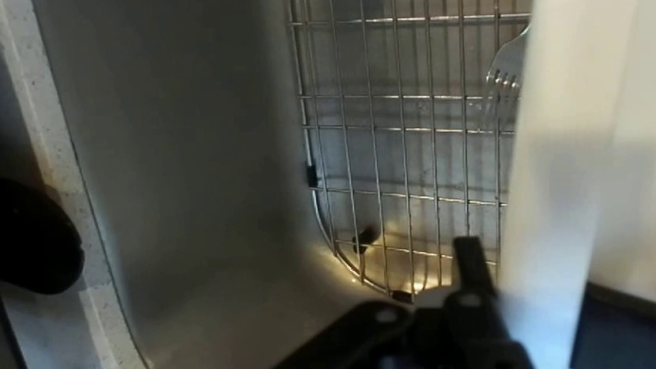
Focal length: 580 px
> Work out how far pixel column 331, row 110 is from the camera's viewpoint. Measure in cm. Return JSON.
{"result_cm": 53.0}
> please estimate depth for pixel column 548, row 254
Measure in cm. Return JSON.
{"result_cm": 13.0}
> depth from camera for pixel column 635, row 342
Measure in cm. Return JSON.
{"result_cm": 9.6}
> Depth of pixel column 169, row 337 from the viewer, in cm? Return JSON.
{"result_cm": 44.5}
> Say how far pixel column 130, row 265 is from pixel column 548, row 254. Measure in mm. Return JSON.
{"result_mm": 350}
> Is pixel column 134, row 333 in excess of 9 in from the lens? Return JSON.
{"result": true}
